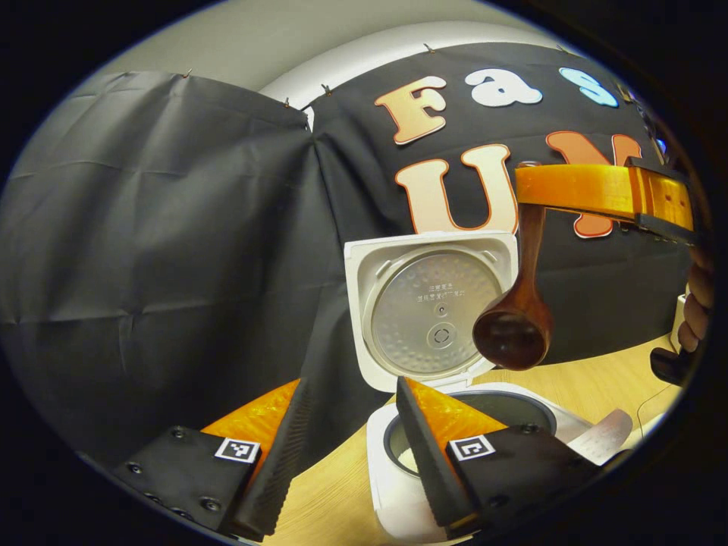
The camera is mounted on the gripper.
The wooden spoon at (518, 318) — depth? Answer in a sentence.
The wooden spoon at (518, 318) sits about 166 mm away.
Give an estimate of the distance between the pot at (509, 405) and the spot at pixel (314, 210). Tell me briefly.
Just about 823 mm.
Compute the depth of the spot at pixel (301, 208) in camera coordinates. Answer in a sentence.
That's 786 mm.
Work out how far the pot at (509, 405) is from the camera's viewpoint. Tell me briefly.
About 237 mm.
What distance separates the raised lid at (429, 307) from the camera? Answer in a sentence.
The raised lid at (429, 307) sits about 308 mm away.
